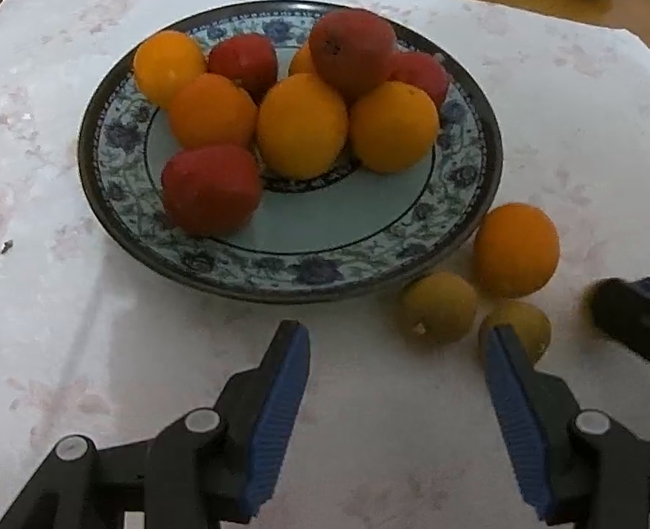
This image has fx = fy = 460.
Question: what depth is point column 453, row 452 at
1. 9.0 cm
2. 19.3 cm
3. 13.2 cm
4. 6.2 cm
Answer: 3

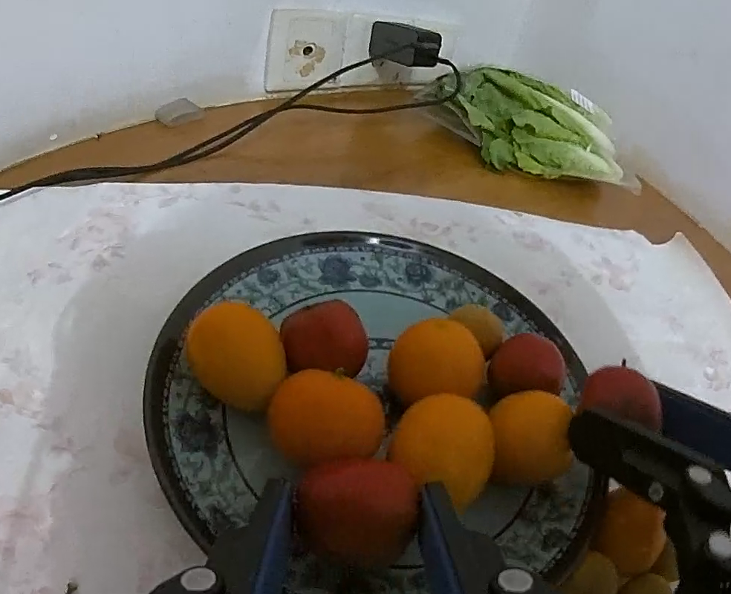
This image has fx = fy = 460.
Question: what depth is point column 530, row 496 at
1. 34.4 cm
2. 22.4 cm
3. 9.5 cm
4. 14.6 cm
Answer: 4

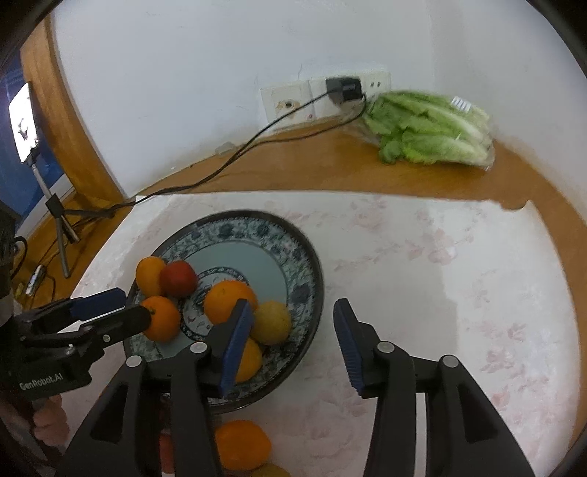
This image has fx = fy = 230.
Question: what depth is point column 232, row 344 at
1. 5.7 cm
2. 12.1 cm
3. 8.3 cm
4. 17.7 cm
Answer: 3

